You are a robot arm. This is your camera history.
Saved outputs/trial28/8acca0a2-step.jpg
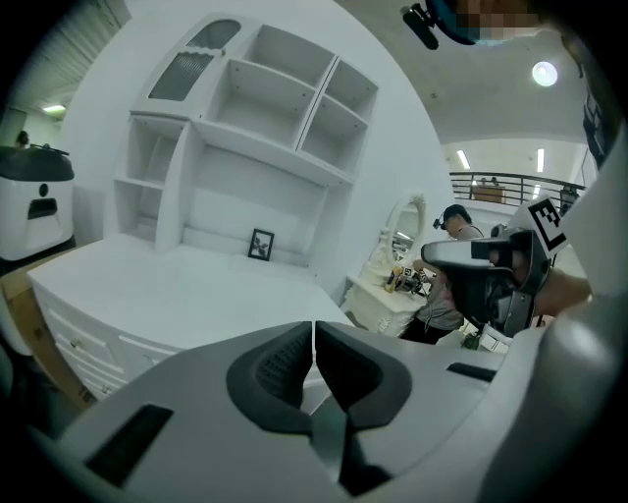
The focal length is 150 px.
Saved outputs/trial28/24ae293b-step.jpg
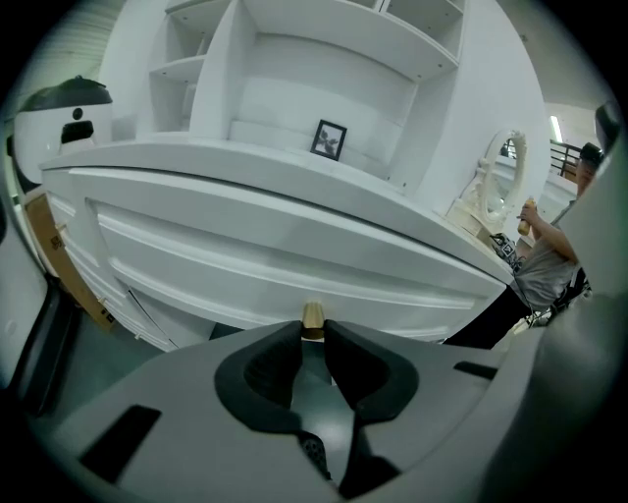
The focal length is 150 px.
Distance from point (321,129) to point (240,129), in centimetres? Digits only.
33.3

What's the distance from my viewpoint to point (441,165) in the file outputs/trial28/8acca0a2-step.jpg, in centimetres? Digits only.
132.3

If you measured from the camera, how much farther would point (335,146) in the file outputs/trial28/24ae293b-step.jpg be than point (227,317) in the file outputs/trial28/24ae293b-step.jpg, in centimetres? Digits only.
40.6

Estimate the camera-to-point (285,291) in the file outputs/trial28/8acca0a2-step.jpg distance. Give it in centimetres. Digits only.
58.4

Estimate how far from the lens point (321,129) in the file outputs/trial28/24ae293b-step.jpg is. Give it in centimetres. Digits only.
50.4

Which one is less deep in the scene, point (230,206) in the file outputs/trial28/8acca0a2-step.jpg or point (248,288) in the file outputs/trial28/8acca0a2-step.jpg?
point (248,288) in the file outputs/trial28/8acca0a2-step.jpg

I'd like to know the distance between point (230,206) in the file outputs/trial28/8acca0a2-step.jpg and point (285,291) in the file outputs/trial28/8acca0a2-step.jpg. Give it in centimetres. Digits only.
52.0

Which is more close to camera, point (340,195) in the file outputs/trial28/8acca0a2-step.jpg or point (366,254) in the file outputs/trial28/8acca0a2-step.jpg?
point (340,195) in the file outputs/trial28/8acca0a2-step.jpg

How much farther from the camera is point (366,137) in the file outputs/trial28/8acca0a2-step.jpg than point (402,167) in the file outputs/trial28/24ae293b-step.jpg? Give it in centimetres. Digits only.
12.1

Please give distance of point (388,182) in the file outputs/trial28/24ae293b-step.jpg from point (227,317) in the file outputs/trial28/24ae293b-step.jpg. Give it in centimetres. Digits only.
70.0

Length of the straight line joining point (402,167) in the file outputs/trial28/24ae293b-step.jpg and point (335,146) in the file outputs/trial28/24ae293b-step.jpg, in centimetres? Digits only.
28.4

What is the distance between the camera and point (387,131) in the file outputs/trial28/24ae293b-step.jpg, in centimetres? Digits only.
51.1

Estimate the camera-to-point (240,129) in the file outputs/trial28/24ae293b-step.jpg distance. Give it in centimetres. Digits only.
48.0

